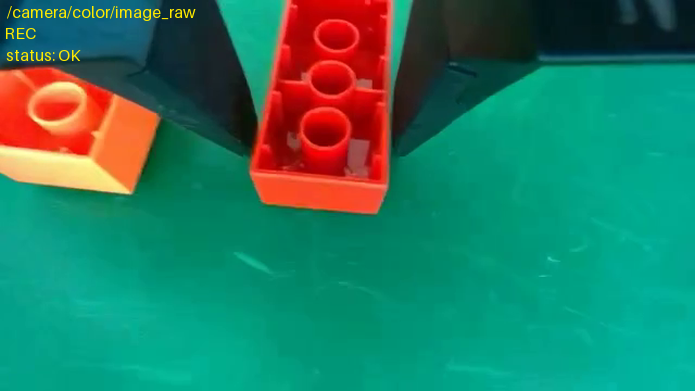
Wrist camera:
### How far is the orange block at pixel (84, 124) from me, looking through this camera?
Somewhere near 93 millimeters.

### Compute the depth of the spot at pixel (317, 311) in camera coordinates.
Close to 97 millimeters.

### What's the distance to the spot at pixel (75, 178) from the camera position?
Approximately 98 millimeters.

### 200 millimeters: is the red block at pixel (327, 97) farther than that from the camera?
no

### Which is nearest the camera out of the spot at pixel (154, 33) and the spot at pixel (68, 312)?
The spot at pixel (154, 33), it seems.

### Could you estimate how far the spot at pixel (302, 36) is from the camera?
Somewhere near 108 millimeters.

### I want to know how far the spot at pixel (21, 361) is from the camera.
Its depth is about 88 millimeters.

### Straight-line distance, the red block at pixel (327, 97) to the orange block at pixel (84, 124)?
The distance is about 65 millimeters.

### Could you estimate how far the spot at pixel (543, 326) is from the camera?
Close to 99 millimeters.

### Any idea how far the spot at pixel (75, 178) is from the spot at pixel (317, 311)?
About 77 millimeters, straight-line.

